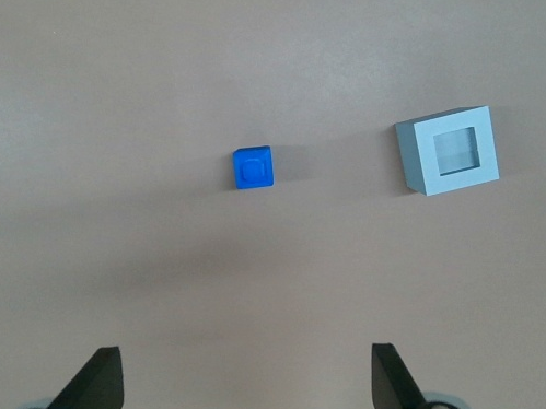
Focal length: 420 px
The distance from the camera to the spot at pixel 196,261 comes out to 606 mm.
distance from the spot at pixel 281,292 to the light blue cube at pixel 449,151 is roughly 298 mm
Looking at the light blue cube at pixel 449,151 and the spot at pixel 539,340, what sits nearer the lens is the light blue cube at pixel 449,151.
From the lens, the spot at pixel 255,288 is about 613 mm away.
The distance between the lens and the spot at pixel 281,292 is 615 mm.
The spot at pixel 0,156 is at a depth of 578 mm.
Between the spot at pixel 0,156 and the spot at pixel 196,261, the distance is 305 mm.
From where the picture was taken, the spot at pixel 431,294 is about 615 mm away.
